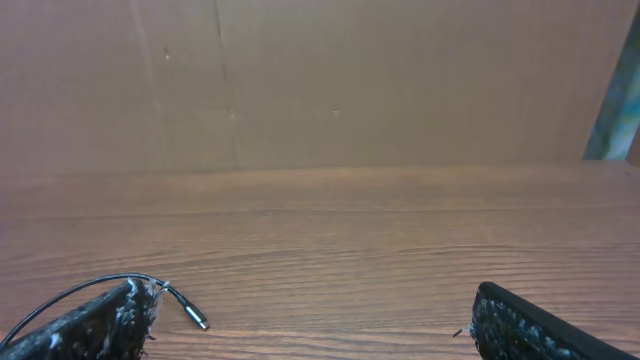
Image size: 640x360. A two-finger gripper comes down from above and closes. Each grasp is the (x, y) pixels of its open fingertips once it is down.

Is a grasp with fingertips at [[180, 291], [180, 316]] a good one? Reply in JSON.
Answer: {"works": false, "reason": "finger_hits_object"}

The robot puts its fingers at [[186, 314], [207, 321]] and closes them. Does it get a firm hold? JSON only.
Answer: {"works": false, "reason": "too_narrow"}

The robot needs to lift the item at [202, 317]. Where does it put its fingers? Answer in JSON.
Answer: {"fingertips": [[170, 315], [196, 297]]}

